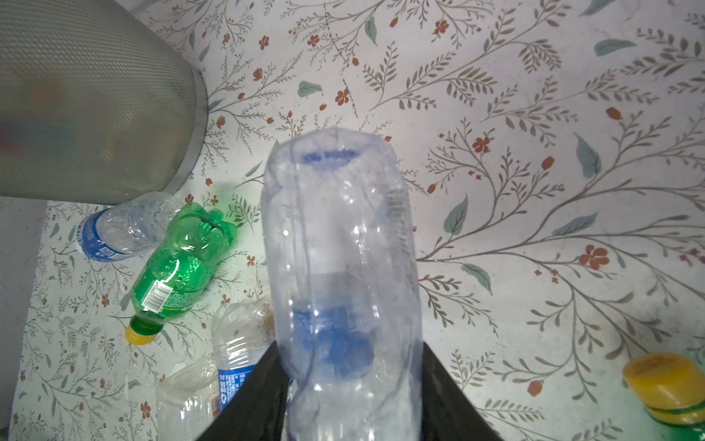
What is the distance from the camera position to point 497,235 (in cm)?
19.5

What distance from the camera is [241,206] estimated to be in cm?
29.6

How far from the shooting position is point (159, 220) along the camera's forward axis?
29.6cm

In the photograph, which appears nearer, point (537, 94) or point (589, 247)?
point (589, 247)

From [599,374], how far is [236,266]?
32.7 cm

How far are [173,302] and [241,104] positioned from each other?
0.751ft

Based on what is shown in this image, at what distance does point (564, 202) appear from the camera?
18.2 cm

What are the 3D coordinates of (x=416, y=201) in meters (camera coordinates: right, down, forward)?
(0.060, -0.013, 0.221)

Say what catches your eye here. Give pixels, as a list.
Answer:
- clear plastic bottle [340,245]

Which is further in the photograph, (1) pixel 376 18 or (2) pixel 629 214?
(1) pixel 376 18

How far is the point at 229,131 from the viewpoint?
31.7 cm

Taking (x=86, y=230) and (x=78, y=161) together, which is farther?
(x=86, y=230)

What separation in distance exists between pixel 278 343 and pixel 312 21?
0.326 m

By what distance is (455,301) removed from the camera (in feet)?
0.656

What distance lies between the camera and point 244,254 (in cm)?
28.5

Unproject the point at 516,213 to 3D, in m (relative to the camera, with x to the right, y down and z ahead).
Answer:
(0.130, -0.002, 0.192)

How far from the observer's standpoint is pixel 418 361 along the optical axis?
8.7 cm

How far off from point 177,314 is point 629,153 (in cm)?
42.0
